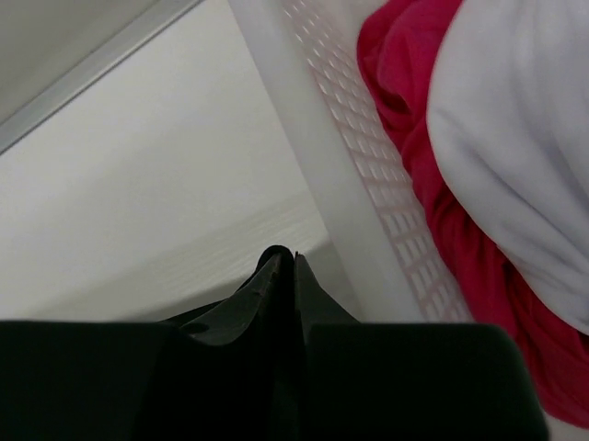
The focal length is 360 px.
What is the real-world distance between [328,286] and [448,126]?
112 mm

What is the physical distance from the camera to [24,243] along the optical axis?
277mm

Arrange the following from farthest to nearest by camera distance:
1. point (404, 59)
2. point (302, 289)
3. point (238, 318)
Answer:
point (404, 59)
point (302, 289)
point (238, 318)

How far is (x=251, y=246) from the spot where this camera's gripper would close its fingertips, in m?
0.080

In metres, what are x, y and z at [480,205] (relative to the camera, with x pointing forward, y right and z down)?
(0.137, 0.068, -0.005)

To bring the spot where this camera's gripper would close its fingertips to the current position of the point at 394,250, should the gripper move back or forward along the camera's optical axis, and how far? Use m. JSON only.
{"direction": "back", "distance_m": 0.035}

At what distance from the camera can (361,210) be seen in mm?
114

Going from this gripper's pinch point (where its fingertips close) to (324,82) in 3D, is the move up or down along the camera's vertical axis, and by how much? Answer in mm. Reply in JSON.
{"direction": "up", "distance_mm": 68}

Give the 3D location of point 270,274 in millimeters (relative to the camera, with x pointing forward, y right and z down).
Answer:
(120, -11, 19)

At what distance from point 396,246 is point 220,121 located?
16.4 cm

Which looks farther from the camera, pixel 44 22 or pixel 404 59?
pixel 44 22

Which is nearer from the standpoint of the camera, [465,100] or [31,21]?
[465,100]

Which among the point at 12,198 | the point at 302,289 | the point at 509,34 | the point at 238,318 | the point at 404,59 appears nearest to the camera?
the point at 238,318

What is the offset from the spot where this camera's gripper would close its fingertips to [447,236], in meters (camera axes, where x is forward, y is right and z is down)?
(0.003, 0.067, -0.011)

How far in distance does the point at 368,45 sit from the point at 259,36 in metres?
0.093

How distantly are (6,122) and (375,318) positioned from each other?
35.1 centimetres

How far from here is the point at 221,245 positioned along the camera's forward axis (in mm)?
231

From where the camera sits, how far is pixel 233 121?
23.4 centimetres

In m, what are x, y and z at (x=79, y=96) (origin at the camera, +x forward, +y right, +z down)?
(0.276, -0.173, -0.094)

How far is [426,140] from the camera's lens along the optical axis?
0.151 metres

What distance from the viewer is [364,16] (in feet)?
0.658

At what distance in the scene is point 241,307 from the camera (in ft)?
0.297

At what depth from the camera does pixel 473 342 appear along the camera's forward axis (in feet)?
0.108

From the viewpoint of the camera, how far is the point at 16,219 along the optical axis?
0.281 meters

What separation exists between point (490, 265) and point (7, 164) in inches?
13.79

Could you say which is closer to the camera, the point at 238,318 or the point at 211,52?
the point at 238,318

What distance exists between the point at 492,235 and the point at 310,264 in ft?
0.344
